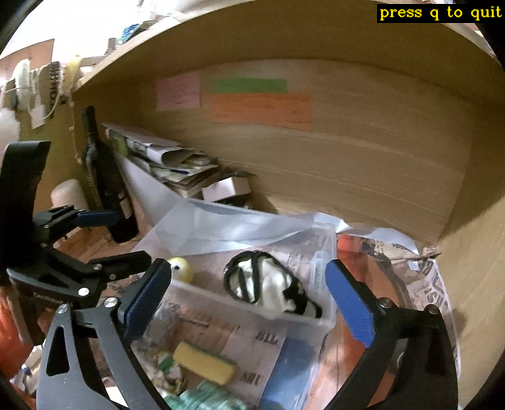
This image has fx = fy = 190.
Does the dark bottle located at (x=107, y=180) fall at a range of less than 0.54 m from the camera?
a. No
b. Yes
b
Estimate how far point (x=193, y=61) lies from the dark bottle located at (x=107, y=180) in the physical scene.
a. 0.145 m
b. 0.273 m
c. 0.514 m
b
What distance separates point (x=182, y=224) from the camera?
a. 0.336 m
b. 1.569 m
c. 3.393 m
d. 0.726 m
a
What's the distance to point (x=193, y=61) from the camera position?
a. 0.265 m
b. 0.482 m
a
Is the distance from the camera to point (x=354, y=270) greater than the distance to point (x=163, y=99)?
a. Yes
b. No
b
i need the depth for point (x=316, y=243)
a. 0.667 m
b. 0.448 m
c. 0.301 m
c
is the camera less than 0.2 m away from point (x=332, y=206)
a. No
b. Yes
a
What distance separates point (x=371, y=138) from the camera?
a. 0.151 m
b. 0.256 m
b
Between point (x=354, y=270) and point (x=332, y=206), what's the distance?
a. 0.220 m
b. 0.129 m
b
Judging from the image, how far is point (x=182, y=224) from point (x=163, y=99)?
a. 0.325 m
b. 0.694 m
a
